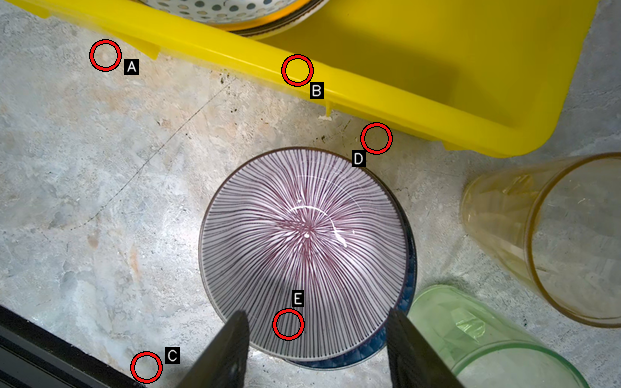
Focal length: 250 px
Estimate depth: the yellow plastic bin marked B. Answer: 12 centimeters
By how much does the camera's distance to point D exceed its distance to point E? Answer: 5 centimeters
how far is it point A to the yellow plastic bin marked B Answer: 21 centimeters
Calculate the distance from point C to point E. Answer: 18 centimeters
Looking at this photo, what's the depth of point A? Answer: 22 centimeters
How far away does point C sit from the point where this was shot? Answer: 25 centimeters
